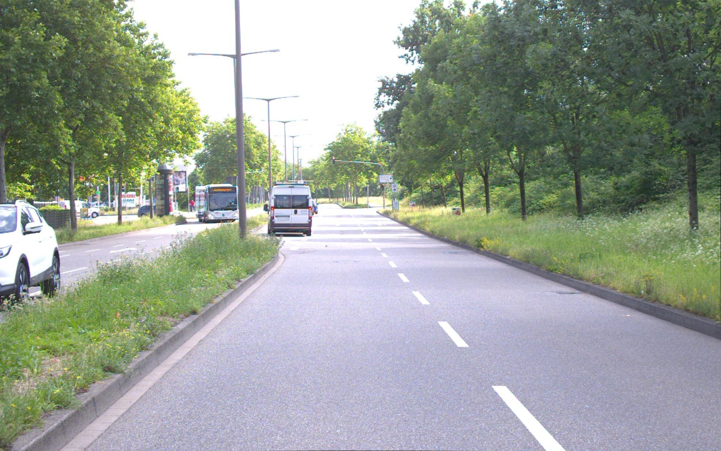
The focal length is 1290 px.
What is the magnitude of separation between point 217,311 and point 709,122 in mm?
16601

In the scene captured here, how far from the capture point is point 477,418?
30.2ft

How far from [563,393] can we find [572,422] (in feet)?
4.35

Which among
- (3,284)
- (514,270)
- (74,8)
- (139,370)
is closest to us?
(139,370)

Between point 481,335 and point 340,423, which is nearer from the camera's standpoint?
point 340,423

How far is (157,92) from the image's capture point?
70.7m

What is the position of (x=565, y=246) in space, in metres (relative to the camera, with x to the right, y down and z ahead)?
(5.07, 0.62, 31.44)

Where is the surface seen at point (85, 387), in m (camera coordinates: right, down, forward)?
(-1.91, 1.16, 8.99)

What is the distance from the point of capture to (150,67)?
195 feet

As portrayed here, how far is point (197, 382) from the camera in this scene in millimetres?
10982

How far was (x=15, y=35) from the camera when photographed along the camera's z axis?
52.8 meters

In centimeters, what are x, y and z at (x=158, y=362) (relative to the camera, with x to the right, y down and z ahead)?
(-178, 125, 1151)

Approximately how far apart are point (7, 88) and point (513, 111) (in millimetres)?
24097

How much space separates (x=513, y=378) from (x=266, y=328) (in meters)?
5.04

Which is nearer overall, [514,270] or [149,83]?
[514,270]

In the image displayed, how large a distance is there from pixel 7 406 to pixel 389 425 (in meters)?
2.59

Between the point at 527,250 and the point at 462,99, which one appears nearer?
the point at 527,250

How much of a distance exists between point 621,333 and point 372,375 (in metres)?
4.97

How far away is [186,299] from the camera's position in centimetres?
1628

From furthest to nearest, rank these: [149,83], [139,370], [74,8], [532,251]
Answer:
[149,83] > [74,8] > [532,251] > [139,370]

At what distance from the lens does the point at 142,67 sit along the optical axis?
195ft

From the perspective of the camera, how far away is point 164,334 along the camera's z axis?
40.8 feet

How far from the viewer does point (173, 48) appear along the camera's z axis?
72102 mm
